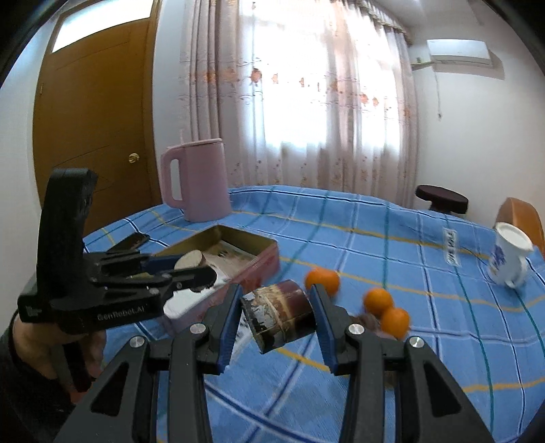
[request] The spot at <404, 234> is further than the spot at <293, 288> by how much, in cm? Return JSON.
[reply] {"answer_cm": 27.3}
[request] Camera distance of the spot at <313, 157>, in cm? Return JSON.
[reply] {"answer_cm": 135.5}
[request] Which one's nearer, the spot at <351, 210> or the spot at <404, 126>? Return JSON.
[reply] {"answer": "spot at <351, 210>"}
